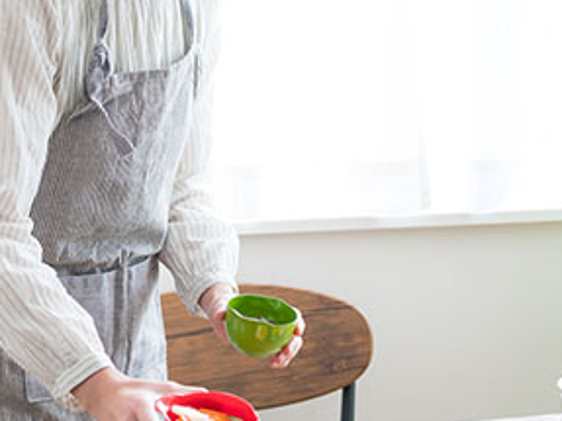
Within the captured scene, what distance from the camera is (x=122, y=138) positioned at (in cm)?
176

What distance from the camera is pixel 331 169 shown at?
270 cm

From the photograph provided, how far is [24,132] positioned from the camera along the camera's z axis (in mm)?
1612

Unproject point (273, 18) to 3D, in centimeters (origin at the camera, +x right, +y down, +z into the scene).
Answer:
(-1, -36, 262)

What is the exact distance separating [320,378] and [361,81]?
568mm

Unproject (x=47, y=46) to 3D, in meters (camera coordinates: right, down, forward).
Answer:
(-0.27, -0.19, 1.65)

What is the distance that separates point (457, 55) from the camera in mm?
2707

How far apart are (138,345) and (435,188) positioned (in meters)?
1.03

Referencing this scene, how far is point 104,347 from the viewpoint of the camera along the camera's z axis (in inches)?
72.4

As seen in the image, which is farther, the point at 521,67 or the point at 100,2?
the point at 521,67

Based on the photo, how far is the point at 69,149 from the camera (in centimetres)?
174

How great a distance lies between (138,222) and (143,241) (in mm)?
43

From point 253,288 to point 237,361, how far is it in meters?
0.19

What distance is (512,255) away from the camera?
9.34ft

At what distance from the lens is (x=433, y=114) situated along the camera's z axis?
273cm

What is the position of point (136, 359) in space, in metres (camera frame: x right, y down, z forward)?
(-0.19, 0.20, 1.89)

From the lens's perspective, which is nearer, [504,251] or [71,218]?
[71,218]

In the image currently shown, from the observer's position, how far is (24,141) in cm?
161

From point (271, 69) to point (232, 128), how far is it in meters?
0.13

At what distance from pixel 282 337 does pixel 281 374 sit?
2.90 ft
